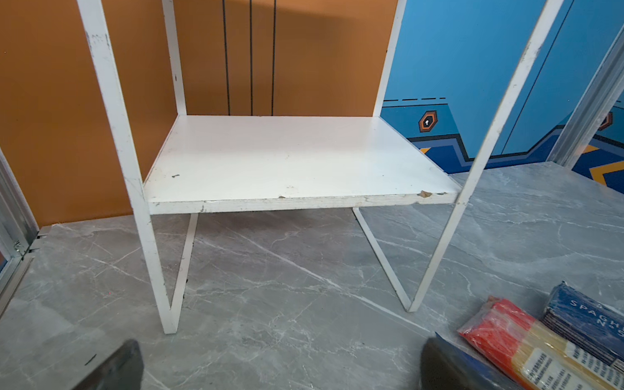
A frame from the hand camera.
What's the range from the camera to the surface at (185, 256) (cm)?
38.4 centimetres or so.
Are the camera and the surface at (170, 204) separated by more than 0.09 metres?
yes
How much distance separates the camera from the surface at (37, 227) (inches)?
The camera is 16.3 inches from the surface at (37, 227).
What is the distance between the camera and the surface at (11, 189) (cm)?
Maybe 36.9 centimetres.
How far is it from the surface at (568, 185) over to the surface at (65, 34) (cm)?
I get 96.5 centimetres.
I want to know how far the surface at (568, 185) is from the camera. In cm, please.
Approximately 69.4 centimetres.
